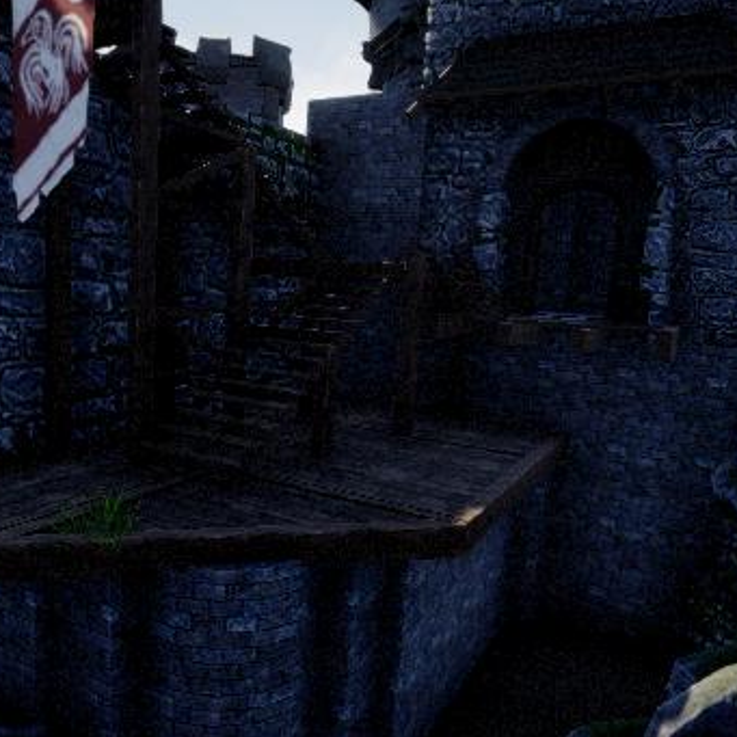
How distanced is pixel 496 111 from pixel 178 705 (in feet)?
41.6

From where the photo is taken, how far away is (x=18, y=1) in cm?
622

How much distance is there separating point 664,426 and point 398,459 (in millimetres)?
5719

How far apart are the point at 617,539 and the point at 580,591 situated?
1378 mm

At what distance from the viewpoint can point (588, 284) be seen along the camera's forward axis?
20.2 meters

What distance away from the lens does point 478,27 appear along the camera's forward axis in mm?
14974

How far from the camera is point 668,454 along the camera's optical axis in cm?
1400

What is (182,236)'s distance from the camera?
1227cm

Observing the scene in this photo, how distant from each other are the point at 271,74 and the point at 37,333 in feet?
84.8

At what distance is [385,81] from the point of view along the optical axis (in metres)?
22.9

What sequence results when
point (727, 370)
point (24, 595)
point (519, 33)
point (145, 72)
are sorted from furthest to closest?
point (519, 33) → point (727, 370) → point (145, 72) → point (24, 595)

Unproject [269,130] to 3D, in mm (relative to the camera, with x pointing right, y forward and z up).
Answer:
(-2149, 14390, 4898)

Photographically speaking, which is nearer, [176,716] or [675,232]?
[176,716]

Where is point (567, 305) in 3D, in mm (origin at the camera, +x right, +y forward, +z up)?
(5402, 20424, 1700)

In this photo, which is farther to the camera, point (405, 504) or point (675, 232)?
point (675, 232)

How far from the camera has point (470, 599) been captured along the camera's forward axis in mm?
11993

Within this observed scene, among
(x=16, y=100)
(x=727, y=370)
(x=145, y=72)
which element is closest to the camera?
(x=16, y=100)

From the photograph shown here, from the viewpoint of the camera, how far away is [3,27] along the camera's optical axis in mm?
8630

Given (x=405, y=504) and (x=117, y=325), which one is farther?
(x=117, y=325)

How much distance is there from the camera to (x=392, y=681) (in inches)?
359

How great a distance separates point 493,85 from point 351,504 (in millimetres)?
9413

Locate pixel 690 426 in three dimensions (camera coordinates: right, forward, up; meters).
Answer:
(5.89, 13.82, -1.14)

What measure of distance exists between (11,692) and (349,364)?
10573 millimetres
